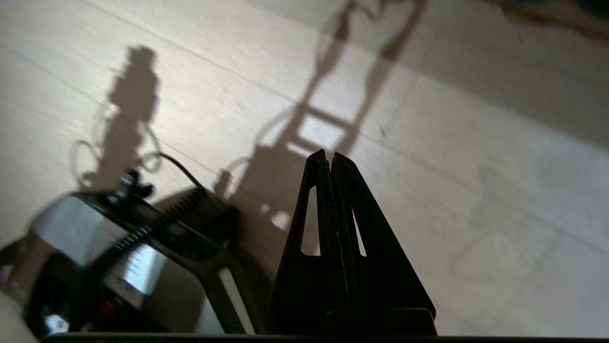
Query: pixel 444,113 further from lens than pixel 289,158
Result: No.
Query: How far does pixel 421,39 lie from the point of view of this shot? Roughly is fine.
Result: 0.47 m.
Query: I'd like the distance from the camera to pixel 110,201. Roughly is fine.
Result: 0.42 m.
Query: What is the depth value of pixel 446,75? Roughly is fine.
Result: 0.47 m.
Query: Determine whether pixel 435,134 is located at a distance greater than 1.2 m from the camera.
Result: No.
